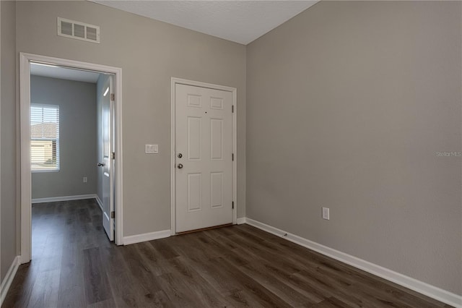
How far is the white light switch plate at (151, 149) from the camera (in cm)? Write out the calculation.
Endpoints: (144, 149), (158, 149)
Real size ≈ 17.7 cm
Size in pixels = 158 - 144 = 14 px
Focal length ≈ 240 px
Distance from the camera = focal length * real size / size in pixels = 240 * 17.7 / 14 = 303.4 cm
